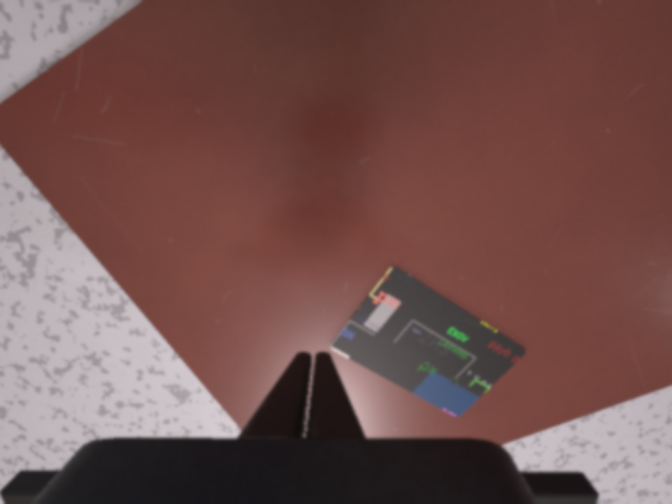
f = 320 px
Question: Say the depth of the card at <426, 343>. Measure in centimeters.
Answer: 15.9 centimeters.

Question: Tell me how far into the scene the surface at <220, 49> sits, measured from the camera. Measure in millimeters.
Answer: 116 millimeters.

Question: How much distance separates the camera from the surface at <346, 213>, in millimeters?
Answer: 137 millimeters.

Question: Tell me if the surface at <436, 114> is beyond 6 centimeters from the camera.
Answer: Yes.

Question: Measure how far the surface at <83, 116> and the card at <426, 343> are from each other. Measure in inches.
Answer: 7.0 inches.

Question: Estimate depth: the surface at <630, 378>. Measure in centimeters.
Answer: 16.8 centimeters.

